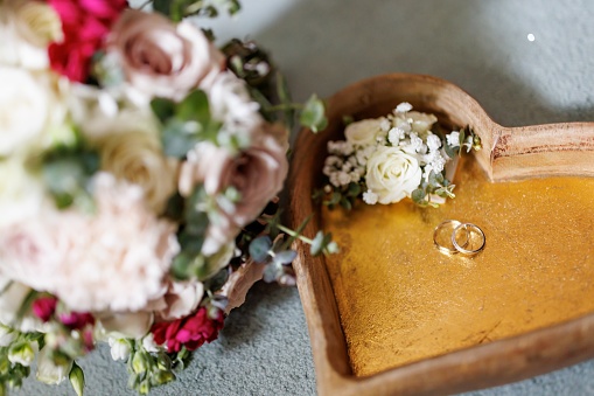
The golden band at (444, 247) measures 2.1 centimeters across.
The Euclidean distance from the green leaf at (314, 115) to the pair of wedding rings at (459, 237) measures 15.7 centimeters.
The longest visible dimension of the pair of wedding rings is 3.3 centimeters.
